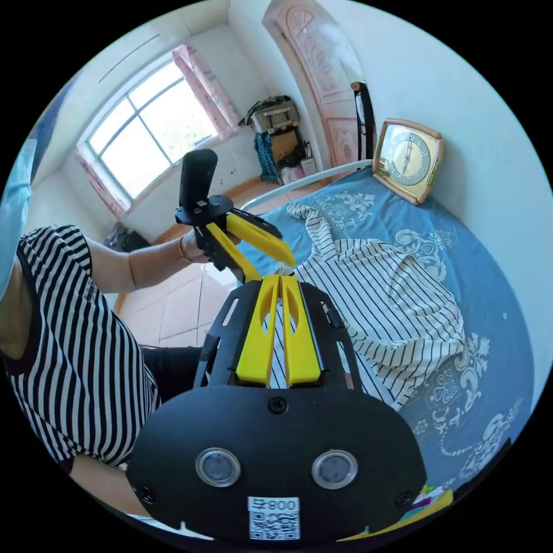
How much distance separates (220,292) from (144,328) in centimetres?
163.0

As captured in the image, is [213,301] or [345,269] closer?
[345,269]

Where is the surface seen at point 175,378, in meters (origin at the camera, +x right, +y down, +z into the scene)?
(-0.408, 0.382, 0.496)

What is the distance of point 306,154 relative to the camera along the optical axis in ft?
6.797

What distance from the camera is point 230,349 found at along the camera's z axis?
68 millimetres

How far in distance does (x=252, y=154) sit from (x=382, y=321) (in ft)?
11.825

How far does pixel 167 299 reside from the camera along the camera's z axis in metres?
2.100

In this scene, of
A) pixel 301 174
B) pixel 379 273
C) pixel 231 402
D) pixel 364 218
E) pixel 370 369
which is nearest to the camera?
pixel 231 402

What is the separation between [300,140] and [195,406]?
3022mm

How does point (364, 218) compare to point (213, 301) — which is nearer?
point (364, 218)

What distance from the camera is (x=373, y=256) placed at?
0.588 metres

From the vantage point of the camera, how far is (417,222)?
582 mm

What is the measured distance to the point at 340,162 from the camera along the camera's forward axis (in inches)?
63.60

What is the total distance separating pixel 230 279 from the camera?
1.801 metres

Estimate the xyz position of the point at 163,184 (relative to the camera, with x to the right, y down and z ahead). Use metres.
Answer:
(-2.532, -2.145, 2.617)

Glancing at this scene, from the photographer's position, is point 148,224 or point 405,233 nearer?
point 405,233

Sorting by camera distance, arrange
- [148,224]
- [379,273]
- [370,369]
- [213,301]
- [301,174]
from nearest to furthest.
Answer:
[370,369]
[379,273]
[213,301]
[301,174]
[148,224]

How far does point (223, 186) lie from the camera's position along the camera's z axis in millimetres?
3134

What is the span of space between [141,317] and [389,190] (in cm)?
361.5

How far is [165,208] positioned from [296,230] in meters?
3.890

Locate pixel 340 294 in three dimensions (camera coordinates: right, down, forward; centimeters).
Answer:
(22.4, 4.6, 55.8)

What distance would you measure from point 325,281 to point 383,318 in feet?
0.830

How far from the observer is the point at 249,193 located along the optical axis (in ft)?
9.790
